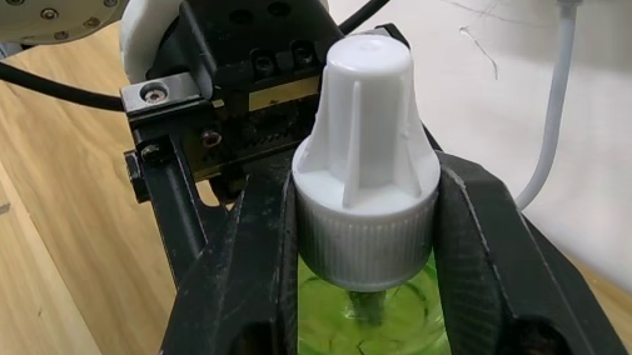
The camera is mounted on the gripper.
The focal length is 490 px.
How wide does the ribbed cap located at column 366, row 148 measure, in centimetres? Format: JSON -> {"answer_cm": 2.4}
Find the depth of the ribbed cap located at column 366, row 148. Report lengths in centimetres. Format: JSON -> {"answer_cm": 7.6}
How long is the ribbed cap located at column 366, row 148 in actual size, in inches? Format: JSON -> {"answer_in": 1.7}
